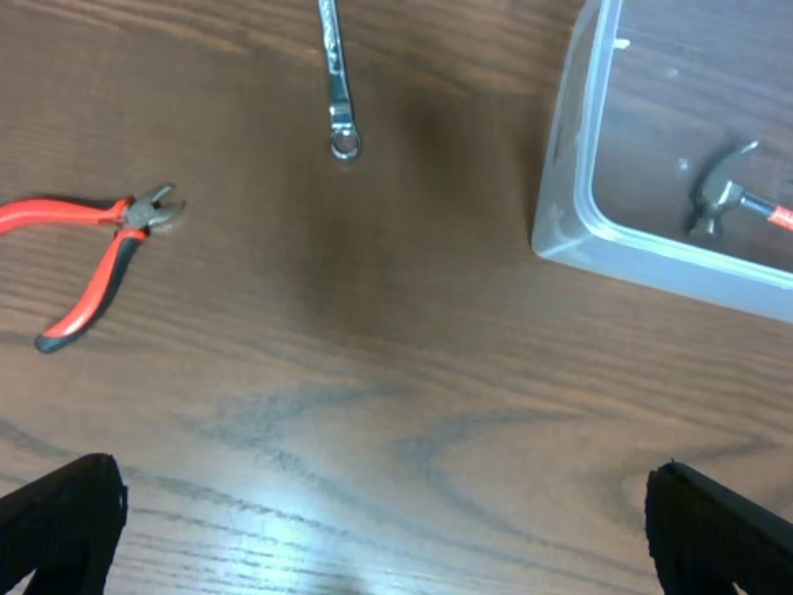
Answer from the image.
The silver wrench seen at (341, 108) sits 26.4 centimeters from the gripper's fingertips.
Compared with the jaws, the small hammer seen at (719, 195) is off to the right.
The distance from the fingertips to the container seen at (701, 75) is 36.2 centimeters.
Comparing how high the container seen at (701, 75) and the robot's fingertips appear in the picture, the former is higher.
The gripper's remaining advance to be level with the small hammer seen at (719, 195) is 24.7 centimeters.
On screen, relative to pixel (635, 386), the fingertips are lower.
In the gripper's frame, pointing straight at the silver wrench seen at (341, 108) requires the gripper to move up.
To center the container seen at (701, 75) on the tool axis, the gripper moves 20.1 centimeters right and 5.1 centimeters up.
